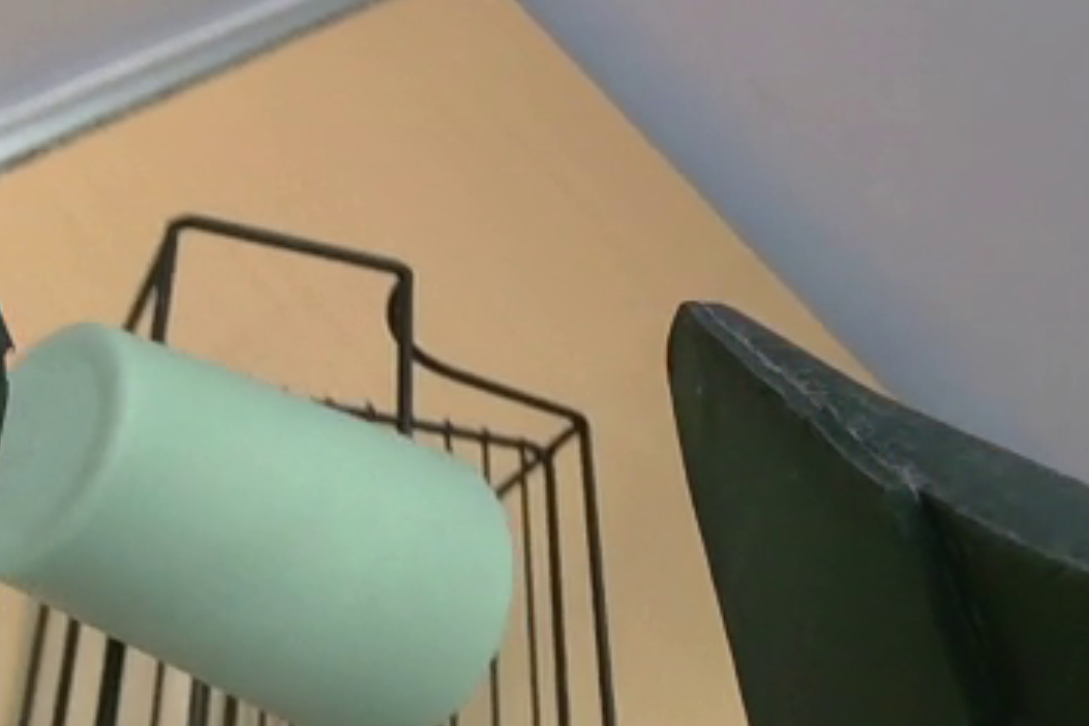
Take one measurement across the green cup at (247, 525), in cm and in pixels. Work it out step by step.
Actual span ≈ 7.2 cm
Opposite edges: (184, 672), (303, 399)
Span in the image = sqrt((303 - 184)^2 + (672 - 399)^2) = 298 px
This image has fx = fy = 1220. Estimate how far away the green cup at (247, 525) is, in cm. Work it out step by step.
Depth = focal length * actual span / span in the image = 1220 * 7.2 / 298 = 29.5 cm
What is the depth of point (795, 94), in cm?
82.0
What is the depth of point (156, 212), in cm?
69.2
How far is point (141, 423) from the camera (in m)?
0.27
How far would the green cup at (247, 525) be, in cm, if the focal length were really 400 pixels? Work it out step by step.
Depth = focal length * actual span / span in the image = 400 * 7.2 / 298 = 9.7 cm
